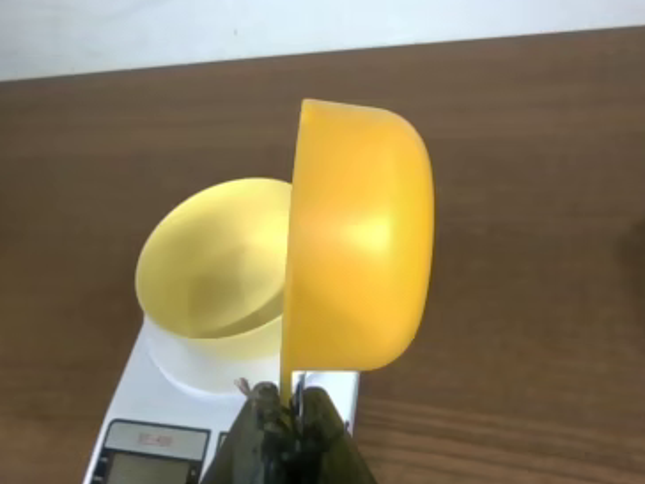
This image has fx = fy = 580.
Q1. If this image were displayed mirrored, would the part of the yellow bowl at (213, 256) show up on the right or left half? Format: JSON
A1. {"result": "right"}

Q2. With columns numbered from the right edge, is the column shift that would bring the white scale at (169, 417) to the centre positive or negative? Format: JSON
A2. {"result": "negative"}

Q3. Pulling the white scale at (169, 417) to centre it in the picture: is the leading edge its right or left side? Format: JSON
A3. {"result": "right"}

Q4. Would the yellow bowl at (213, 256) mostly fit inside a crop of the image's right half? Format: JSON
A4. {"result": "no"}

